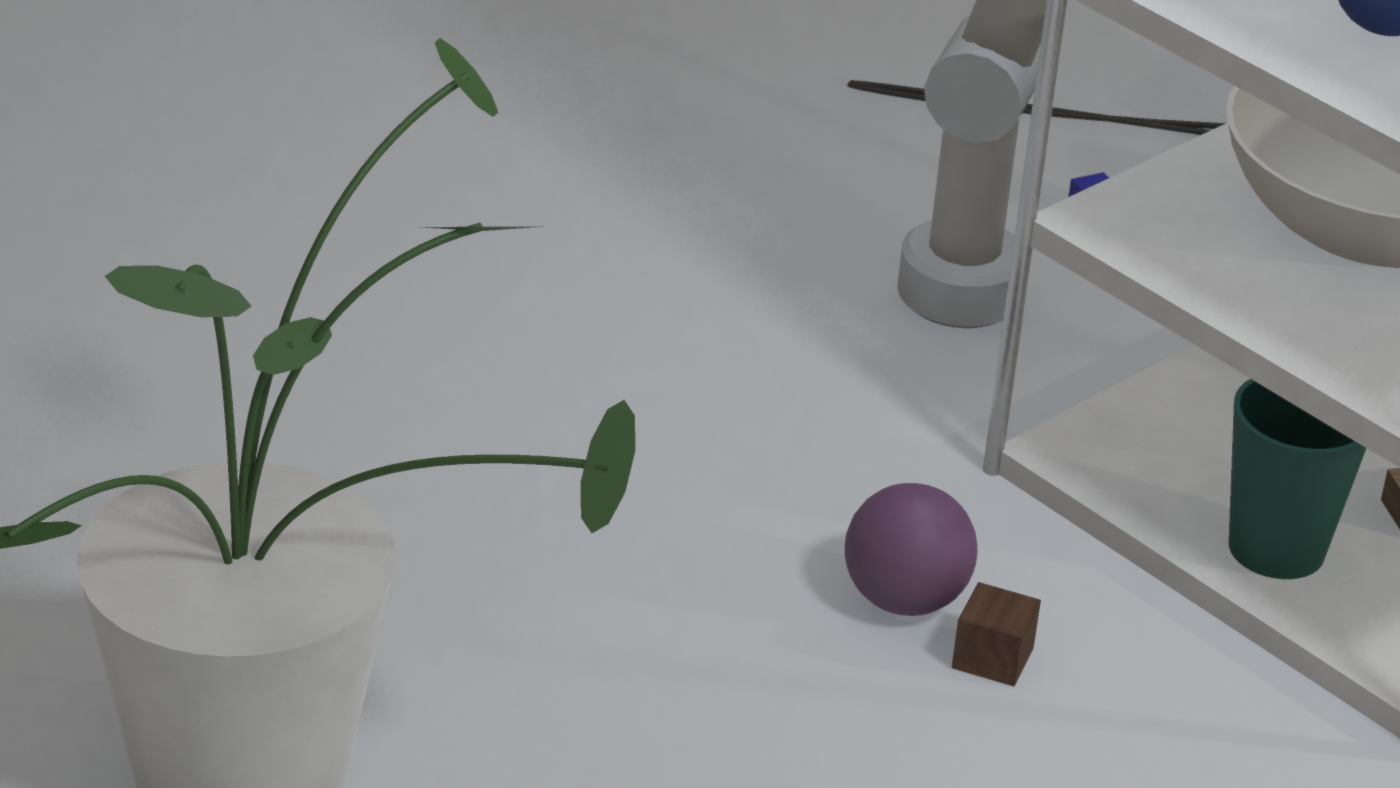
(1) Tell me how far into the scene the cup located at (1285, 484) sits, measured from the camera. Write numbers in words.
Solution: Six feet.
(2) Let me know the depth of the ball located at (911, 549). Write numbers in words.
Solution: Six feet.
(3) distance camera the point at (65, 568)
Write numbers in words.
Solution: Six feet.
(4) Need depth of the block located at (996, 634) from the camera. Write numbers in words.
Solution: Six feet.
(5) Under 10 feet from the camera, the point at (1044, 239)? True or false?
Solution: True.
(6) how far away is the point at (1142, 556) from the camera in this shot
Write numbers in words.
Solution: Six feet.
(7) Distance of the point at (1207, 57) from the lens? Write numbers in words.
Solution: Five feet.
